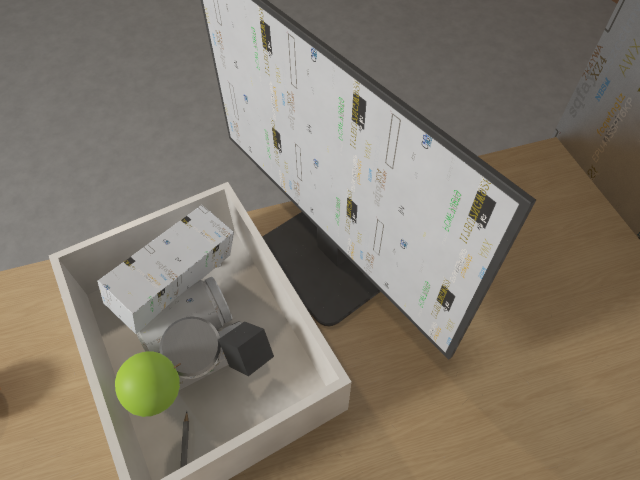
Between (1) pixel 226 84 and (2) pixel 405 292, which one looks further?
(1) pixel 226 84

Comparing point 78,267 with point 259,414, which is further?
point 78,267

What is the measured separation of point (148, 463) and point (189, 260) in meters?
0.29

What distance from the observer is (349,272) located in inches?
35.25

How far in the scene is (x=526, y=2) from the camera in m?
2.91

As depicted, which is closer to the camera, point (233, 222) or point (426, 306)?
point (426, 306)

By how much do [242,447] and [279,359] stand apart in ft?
0.62

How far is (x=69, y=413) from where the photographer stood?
2.526 ft

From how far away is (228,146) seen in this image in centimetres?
227.5

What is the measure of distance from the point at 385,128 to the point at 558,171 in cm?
64.7

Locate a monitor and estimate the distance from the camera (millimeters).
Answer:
(360, 179), 645 millimeters

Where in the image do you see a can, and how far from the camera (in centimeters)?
(191, 346), 72.7 centimeters

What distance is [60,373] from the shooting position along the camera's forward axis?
2.642ft

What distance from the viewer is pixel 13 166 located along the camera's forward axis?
221.6 cm

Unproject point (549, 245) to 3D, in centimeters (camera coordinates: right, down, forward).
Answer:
(41.9, 1.0, 93.6)

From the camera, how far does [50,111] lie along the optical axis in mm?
2415

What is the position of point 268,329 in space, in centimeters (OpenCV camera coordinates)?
(-8.5, 14.7, 84.2)

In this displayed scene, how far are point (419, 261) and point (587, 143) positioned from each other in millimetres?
592

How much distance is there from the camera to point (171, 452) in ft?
2.41
